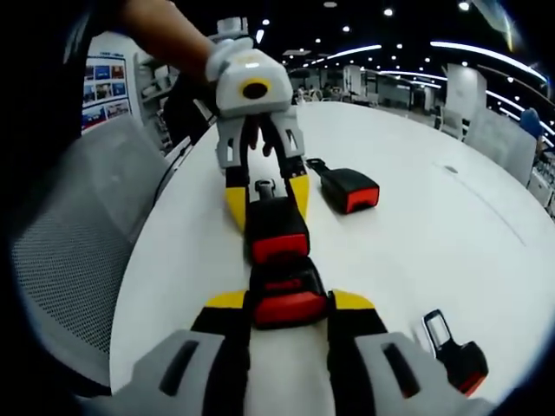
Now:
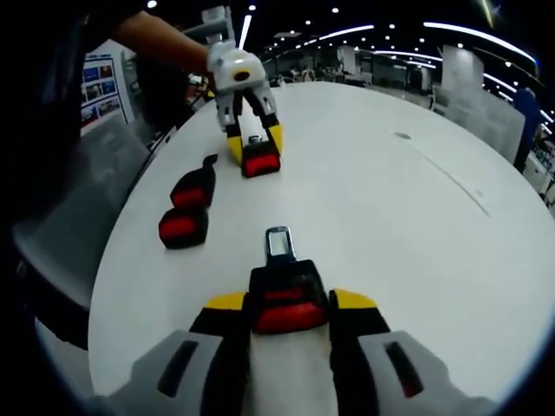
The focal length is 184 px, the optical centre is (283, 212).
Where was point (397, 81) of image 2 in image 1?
[400, 102]
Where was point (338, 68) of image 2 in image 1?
[345, 88]
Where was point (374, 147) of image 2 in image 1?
[435, 182]
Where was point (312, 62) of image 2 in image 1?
[319, 82]
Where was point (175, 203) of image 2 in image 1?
[255, 255]
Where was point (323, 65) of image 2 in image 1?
[330, 85]
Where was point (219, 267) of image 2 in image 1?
hidden
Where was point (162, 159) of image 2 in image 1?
[186, 174]
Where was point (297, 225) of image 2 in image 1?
[420, 279]
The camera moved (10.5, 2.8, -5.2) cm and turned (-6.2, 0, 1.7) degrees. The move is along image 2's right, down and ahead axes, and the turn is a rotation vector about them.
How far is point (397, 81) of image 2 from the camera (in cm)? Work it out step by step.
Match in image 1: (400, 102)
Lens distortion: too large to triangulate
Depth by eye ≈ 377.7 cm
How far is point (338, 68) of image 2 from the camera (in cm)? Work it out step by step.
Match in image 1: (345, 88)
Lens distortion: too large to triangulate
Depth by eye ≈ 416.7 cm
